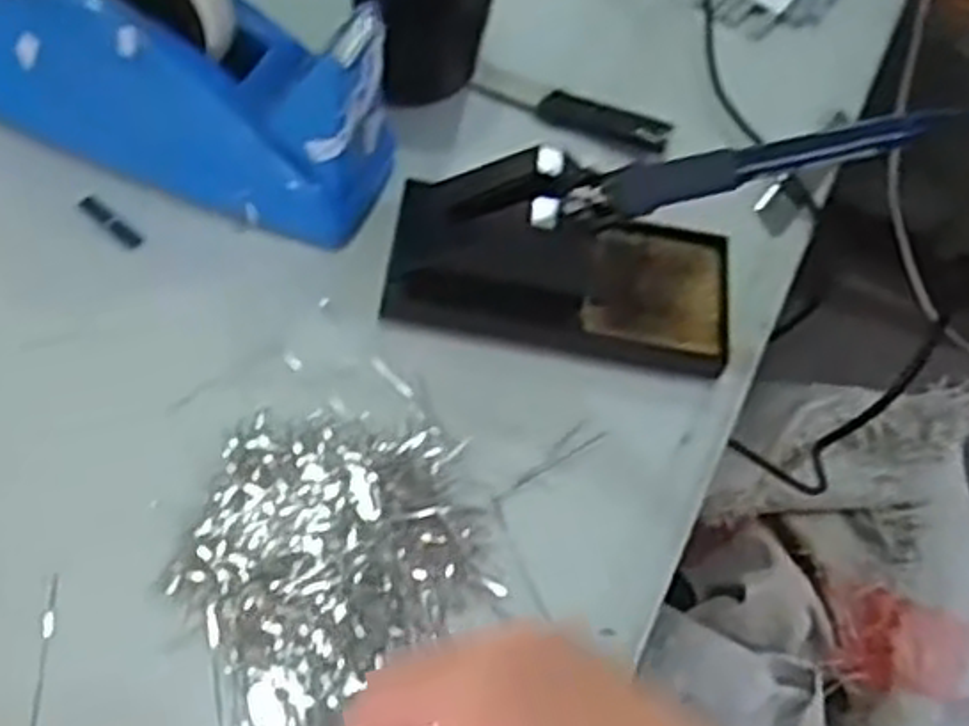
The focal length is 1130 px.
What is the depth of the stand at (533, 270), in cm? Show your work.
Opposite edges: (397, 220), (727, 283)
Actual size ~ 15.2 cm
Size in the image = sqrt((727 - 397)**2 + (283 - 220)**2) = 336 px
Depth = focal length * actual size / size in the image = 1130 * 15.2 / 336 = 51.1 cm
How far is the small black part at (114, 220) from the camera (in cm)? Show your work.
Opposite edges: (81, 198), (140, 246)
Actual size ~ 3.6 cm
Size in the image = sqrt((140 - 81)**2 + (246 - 198)**2) = 76 px
Depth = focal length * actual size / size in the image = 1130 * 3.6 / 76 = 53.5 cm
